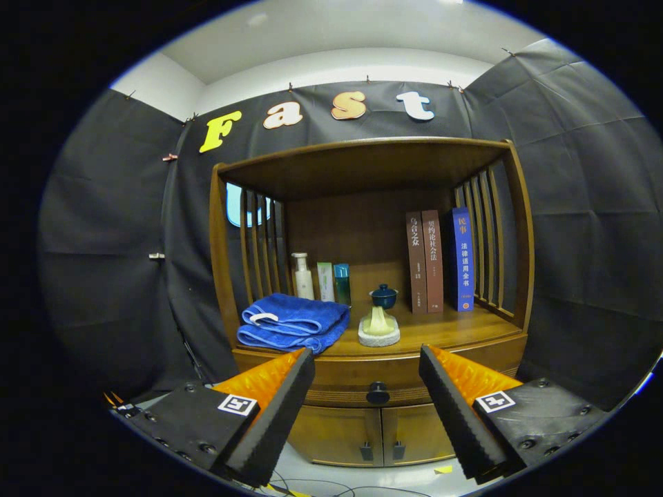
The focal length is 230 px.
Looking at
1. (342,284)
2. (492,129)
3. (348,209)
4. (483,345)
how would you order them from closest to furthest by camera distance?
1. (483,345)
2. (342,284)
3. (348,209)
4. (492,129)

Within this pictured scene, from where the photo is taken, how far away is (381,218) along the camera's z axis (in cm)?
63.6

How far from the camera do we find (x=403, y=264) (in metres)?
0.623

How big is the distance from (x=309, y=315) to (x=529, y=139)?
112.6 centimetres

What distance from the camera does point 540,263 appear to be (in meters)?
0.592

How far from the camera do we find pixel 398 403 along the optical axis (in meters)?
0.280

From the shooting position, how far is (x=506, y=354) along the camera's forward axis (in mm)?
249

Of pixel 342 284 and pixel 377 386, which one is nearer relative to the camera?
pixel 377 386

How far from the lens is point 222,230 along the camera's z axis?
37.7 cm

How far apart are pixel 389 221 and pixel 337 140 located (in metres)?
0.685

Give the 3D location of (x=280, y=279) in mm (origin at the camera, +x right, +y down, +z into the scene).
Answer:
(-142, 97, 609)

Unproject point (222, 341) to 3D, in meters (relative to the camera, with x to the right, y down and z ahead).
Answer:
(-0.646, 0.586, 1.084)

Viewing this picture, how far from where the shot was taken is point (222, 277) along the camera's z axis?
368mm

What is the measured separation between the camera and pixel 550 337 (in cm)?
48.2

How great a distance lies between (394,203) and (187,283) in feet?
3.915

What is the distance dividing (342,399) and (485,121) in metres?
1.452

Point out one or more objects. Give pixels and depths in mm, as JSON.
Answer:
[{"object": "round dark knob", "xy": [377, 393], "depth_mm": 277}, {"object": "white stand", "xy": [380, 338], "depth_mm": 331}, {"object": "folded blue towel", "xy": [293, 322], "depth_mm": 368}, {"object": "wooden cabinet", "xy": [500, 345], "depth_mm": 253}, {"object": "countertop", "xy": [452, 335], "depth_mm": 324}]

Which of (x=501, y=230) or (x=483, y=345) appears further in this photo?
(x=501, y=230)
